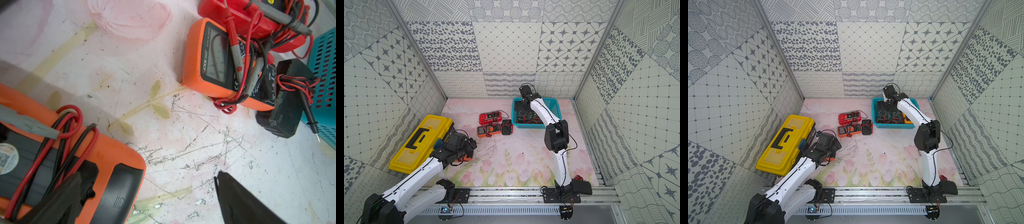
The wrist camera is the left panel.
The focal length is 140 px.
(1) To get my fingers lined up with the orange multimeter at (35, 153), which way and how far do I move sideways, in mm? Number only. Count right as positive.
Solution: -85
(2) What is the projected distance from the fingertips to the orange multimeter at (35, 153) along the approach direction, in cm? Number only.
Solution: 1.7
